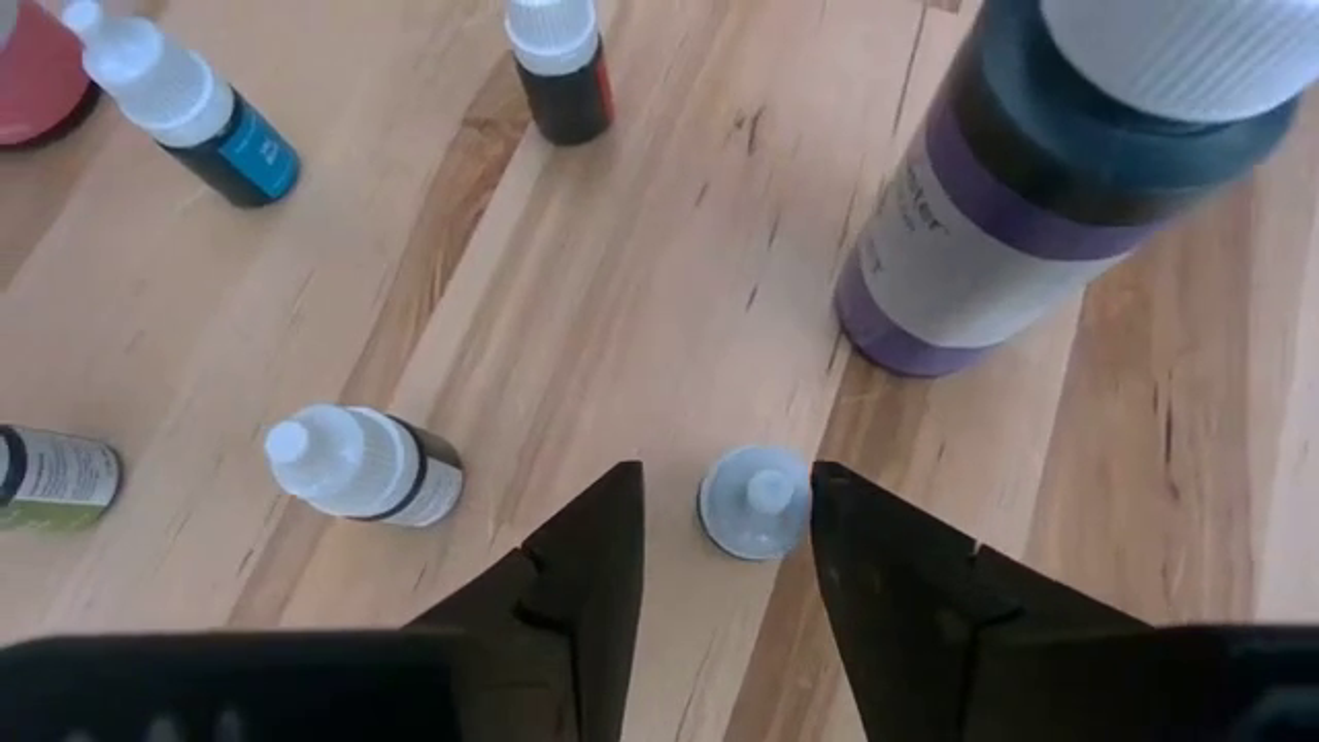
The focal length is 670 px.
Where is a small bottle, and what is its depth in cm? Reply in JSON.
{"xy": [359, 464], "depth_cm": 9.8}
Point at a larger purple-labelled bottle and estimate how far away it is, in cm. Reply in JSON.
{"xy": [1115, 102], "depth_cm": 6.5}
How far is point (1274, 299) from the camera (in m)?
0.144
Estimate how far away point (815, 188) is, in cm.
15.3
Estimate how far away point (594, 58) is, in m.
0.137
